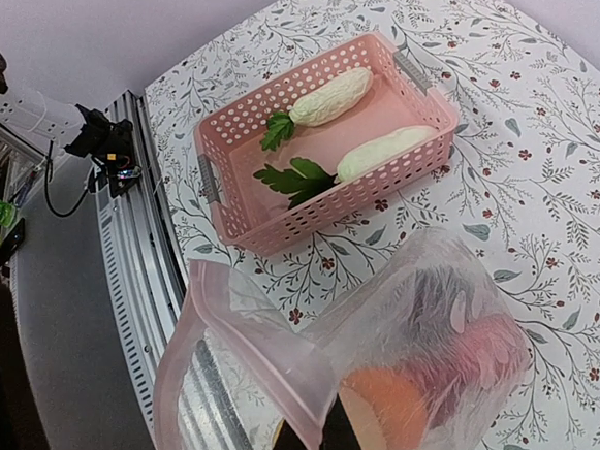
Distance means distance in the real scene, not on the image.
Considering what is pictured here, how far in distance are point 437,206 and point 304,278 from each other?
0.592ft

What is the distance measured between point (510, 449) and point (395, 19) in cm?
66.2

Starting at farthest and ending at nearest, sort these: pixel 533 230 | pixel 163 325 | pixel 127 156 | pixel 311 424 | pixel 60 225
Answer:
pixel 60 225 > pixel 127 156 > pixel 163 325 > pixel 533 230 > pixel 311 424

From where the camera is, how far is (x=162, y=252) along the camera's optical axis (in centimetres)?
51.2

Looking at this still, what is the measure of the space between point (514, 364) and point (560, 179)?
233 mm

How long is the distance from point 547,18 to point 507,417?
600mm

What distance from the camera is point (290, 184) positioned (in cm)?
40.6

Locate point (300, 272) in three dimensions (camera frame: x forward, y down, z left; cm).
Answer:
(42.4, 5.8, 0.0)

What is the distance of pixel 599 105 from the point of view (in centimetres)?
35.3

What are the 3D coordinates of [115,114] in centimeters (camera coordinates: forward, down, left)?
(73.4, -26.1, 44.4)

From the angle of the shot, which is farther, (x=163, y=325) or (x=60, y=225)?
(x=60, y=225)

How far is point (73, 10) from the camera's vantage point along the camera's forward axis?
1.777 feet

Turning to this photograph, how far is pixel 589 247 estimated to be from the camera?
308 millimetres

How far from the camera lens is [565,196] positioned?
339 mm

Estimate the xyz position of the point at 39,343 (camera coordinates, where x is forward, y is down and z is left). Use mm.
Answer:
(550, 241, 526)

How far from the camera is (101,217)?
1.963 ft

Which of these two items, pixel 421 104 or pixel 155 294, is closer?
pixel 421 104

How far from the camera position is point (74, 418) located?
0.458m

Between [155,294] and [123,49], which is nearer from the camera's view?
[155,294]

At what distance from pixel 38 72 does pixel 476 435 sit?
3.320 ft

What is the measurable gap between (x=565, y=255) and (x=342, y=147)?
317mm

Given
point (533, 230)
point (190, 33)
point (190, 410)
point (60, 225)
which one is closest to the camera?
point (533, 230)

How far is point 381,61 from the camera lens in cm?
45.7
